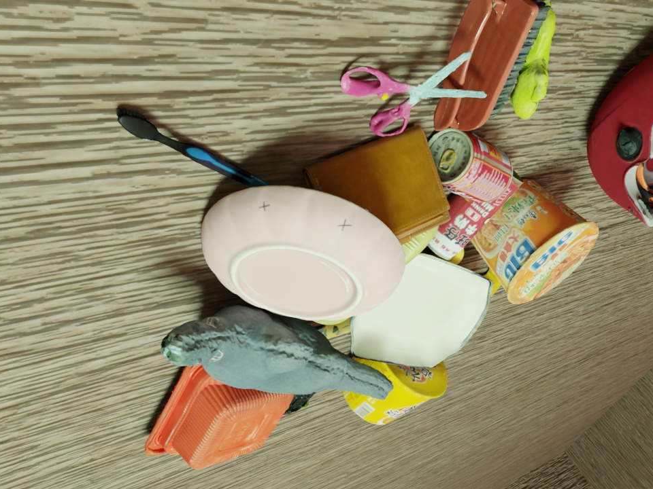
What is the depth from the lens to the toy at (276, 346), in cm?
67.5
